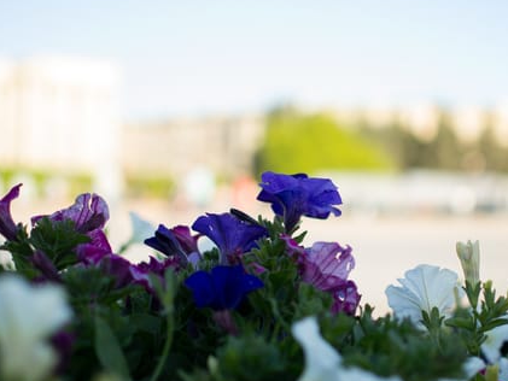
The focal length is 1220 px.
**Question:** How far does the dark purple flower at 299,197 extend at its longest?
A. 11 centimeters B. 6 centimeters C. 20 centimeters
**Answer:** B.

